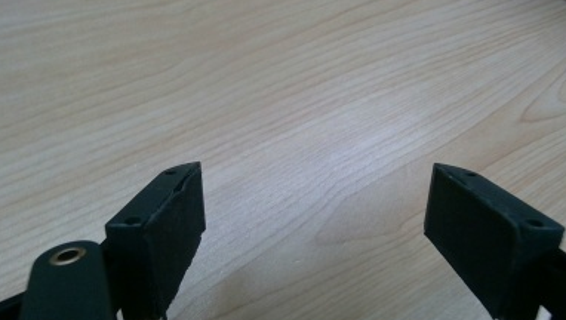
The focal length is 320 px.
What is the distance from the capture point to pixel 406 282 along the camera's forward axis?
11.8 cm

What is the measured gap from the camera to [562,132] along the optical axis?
0.159 meters

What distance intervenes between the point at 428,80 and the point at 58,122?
19.5cm

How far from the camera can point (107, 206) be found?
134 mm

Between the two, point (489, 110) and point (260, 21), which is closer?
point (489, 110)

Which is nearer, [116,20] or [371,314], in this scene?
[371,314]

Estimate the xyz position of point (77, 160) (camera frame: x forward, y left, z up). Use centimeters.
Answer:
(14.6, 9.4, 0.0)

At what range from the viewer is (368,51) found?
19.3cm

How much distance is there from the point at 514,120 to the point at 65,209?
21.5 cm

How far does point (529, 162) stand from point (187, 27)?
20.3 centimetres

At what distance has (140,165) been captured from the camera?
0.145 meters

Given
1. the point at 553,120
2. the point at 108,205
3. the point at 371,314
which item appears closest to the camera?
the point at 371,314

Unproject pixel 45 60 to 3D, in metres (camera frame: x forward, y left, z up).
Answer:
(0.185, 0.136, 0.057)

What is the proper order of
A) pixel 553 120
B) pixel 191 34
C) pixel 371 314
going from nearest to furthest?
pixel 371 314, pixel 553 120, pixel 191 34

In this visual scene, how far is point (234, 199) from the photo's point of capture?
13.7cm

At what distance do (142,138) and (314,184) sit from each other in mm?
85

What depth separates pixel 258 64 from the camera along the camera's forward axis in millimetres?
185

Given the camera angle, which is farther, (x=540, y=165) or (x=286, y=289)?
(x=540, y=165)

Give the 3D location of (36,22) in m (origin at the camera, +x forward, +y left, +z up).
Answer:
(0.204, 0.156, 0.087)

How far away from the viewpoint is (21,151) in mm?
149

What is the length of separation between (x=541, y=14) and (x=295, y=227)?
231 millimetres

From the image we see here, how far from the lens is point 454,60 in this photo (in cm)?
19.0

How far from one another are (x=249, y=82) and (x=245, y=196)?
0.070 m
